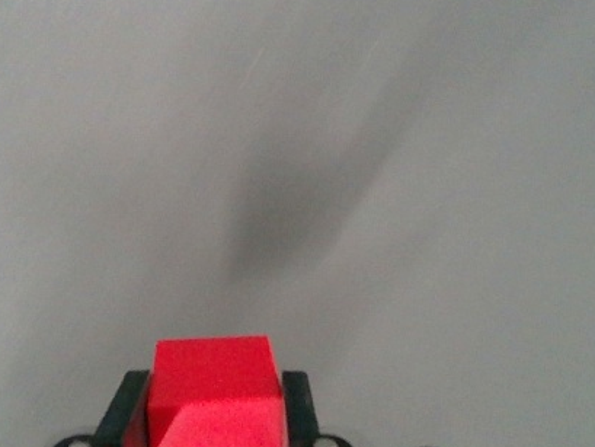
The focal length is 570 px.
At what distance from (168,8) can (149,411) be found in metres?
0.139

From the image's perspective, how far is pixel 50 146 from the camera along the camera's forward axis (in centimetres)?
20.0

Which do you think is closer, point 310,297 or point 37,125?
point 37,125

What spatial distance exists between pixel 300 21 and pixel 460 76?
0.241ft

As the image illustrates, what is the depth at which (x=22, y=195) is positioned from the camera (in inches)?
7.96

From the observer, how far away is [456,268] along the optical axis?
0.270 m

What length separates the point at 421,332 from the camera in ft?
0.904

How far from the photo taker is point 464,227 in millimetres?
265

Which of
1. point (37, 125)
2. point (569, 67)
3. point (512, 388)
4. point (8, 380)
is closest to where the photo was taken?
point (37, 125)

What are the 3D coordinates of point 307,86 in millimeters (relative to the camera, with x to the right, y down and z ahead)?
(4, -54, 223)

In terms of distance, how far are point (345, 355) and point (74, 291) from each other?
0.413 ft

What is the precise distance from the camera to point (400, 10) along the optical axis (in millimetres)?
225

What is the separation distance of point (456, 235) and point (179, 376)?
16.0 centimetres

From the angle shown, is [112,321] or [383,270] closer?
[112,321]

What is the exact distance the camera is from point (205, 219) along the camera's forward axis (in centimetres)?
22.7

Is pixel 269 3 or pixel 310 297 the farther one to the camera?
pixel 310 297

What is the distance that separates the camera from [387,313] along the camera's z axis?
267 mm

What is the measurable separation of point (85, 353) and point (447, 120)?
0.596ft

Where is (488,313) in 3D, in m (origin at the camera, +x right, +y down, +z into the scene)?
(0.092, 0.044, 0.284)

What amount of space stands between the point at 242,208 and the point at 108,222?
5.4cm

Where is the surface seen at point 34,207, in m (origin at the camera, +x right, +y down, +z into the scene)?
(-0.100, -0.006, 0.205)

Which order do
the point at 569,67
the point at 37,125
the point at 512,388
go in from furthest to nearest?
1. the point at 512,388
2. the point at 569,67
3. the point at 37,125

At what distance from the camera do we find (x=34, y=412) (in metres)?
0.230
